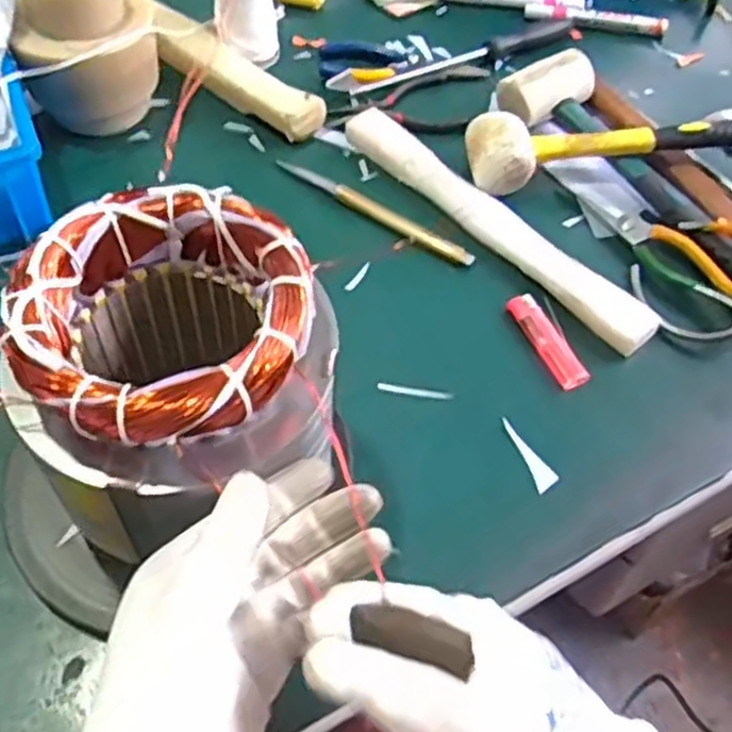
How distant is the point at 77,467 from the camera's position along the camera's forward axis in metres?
0.34

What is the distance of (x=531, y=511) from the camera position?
500 mm

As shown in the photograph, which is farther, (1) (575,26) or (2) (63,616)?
(1) (575,26)

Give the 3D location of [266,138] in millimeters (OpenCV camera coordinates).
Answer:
(-84, -194, 677)

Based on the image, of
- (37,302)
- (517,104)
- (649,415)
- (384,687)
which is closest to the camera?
(384,687)

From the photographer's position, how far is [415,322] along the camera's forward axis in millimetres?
568

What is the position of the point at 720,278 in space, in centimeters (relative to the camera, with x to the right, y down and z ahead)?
(26.2, -6.5, 58.2)

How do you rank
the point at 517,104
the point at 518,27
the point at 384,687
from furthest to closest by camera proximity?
the point at 518,27 → the point at 517,104 → the point at 384,687

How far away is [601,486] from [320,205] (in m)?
0.30

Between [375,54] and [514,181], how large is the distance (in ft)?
0.68

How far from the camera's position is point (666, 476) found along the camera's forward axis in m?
0.51

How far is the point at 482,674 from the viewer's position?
0.30 m

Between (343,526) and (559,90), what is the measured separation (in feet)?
1.57

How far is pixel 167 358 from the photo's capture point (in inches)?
18.08

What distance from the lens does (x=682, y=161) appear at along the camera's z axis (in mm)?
655

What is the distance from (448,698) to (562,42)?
66.9 centimetres

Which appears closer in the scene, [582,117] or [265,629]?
[265,629]

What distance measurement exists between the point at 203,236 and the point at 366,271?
218mm

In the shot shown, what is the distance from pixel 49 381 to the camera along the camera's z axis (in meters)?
0.32

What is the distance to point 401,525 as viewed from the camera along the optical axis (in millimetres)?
495

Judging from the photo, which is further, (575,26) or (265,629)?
(575,26)

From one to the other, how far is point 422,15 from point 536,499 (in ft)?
1.74

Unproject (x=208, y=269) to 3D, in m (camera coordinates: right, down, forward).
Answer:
(-0.079, -0.049, 0.404)
